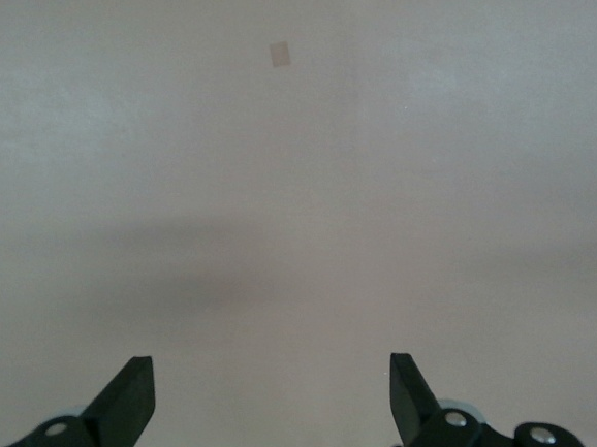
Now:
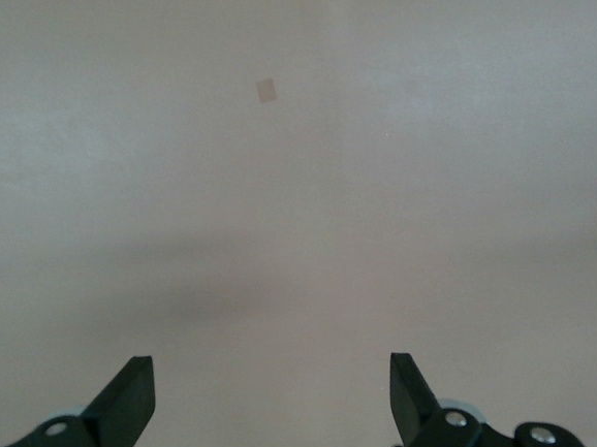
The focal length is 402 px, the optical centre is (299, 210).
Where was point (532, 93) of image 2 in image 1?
[564, 69]
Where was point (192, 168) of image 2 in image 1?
[198, 134]
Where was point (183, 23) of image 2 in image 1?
out of view
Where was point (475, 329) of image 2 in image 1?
[486, 318]
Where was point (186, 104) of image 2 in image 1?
[194, 65]
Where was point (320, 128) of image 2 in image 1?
[335, 97]
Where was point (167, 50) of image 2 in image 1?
[177, 5]
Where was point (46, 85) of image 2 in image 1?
[48, 37]
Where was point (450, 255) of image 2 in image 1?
[465, 239]
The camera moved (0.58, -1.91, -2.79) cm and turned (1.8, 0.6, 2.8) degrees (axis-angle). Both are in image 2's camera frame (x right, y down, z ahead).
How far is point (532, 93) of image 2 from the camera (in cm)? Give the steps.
Match in image 1: (564, 69)
Lens distortion: small
Corrected for the turn = (564, 69) rotated by (-1.8, -0.6, -2.8) degrees = (548, 72)
Disparity in y = 72 - 93 = -21 px
Pixels from centre = 72 - 210 = -138 px
Depth = (focal length * move down - pixels from centre * move ahead) / disparity = (402 * (-1.91) - (-138) * (-2.79)) / (-21) = (-767.82 - 385.02) / (-21) = -1152.84 / (-21) = 54.9 cm
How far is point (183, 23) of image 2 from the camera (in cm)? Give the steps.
Match in image 1: out of view, so can't triangulate
Depth: about 53.7 cm
